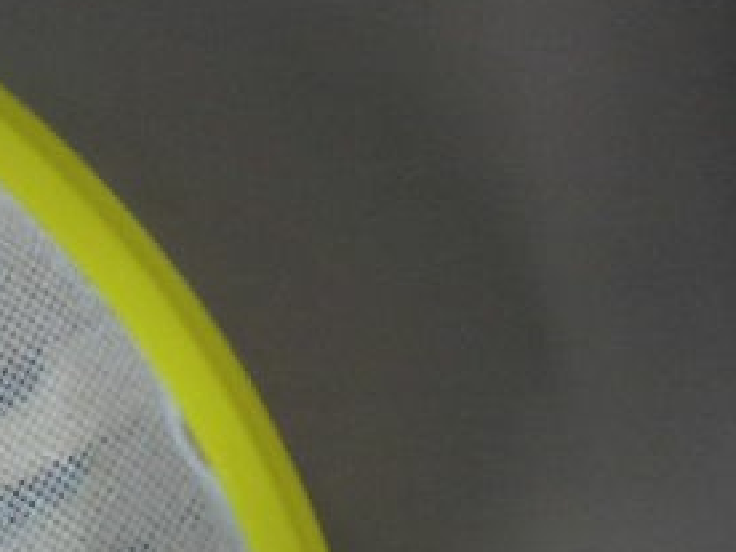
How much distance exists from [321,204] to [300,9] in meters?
0.04

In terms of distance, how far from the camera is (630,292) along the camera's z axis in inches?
9.89

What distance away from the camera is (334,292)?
242mm

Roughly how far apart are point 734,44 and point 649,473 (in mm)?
85

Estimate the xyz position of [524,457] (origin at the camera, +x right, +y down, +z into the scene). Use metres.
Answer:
(0.031, 0.036, 0.247)

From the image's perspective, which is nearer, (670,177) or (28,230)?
(28,230)

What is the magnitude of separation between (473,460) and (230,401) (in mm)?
126

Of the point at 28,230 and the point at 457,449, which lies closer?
the point at 28,230

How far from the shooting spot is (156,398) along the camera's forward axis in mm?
155

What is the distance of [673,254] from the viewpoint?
25.3cm

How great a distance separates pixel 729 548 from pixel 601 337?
0.05 m

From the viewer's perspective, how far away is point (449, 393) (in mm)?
245

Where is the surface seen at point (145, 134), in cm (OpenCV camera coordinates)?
(-4.3, -2.7, 23.8)

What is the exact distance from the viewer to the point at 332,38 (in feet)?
0.80

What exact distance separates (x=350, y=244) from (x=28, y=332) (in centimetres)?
9.6

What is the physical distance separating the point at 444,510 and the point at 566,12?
100 millimetres

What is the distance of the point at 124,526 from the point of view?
0.517ft

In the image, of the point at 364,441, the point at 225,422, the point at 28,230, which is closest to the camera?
the point at 225,422

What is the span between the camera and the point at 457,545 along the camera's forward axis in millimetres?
244

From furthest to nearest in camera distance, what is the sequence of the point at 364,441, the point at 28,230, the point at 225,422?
the point at 364,441
the point at 28,230
the point at 225,422

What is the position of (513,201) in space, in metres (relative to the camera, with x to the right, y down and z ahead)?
(0.028, -0.014, 0.248)

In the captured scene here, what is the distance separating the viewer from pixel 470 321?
0.25 m

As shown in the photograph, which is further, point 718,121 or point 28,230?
point 718,121
